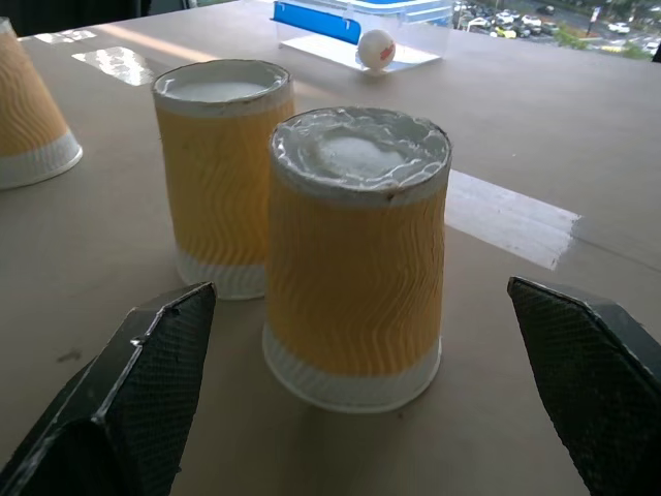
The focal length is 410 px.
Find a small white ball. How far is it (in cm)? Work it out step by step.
Position in the image: (376, 50)
Edge pixels: (361, 37), (390, 62)
Size in pixels = √((390 - 361)² + (62 - 37)²) = 38 px
Actual size ≈ 3.9 cm
Depth = focal length · actual size / size in pixels = 410 · 3.9 / 38 = 42.1 cm
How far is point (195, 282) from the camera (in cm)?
18.5
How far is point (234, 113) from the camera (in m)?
0.144
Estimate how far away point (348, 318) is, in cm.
12.4
